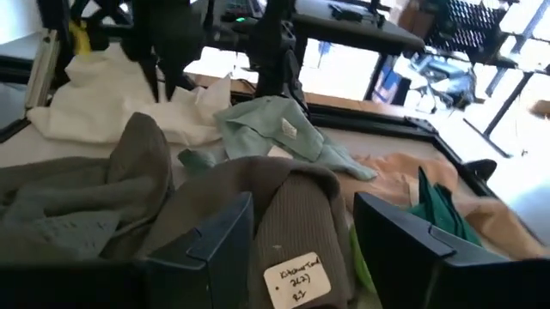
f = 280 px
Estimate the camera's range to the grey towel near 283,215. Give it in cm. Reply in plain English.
The range from the camera to the grey towel near 283,215 is 25.5 cm.
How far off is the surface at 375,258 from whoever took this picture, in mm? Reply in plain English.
From the lens, the surface at 375,258 is about 87 mm away.
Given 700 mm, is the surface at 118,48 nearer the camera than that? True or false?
true
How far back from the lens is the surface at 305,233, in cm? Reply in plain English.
The camera sees the surface at 305,233 at a depth of 25.3 cm.
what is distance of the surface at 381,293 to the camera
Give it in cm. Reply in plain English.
Measured from the camera, the surface at 381,293 is 8.5 cm away.
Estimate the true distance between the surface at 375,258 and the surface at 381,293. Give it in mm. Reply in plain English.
Taking depth into account, the surface at 375,258 and the surface at 381,293 are 10 mm apart.
